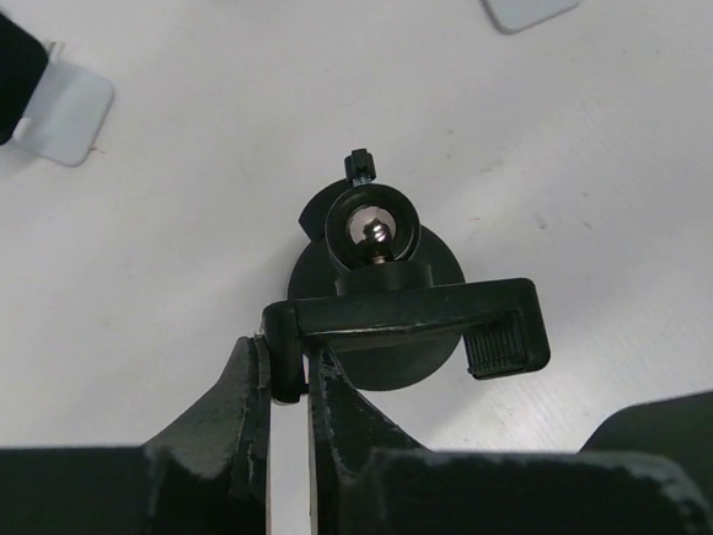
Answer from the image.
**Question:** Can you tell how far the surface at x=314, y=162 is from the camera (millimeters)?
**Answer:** 359

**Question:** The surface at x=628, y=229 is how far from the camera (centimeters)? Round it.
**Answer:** 37

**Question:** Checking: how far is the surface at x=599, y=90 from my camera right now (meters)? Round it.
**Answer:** 0.38

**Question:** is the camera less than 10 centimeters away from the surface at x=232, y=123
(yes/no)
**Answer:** No

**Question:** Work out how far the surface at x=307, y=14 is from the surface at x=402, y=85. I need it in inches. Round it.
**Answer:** 3

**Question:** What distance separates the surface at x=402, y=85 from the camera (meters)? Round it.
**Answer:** 0.37

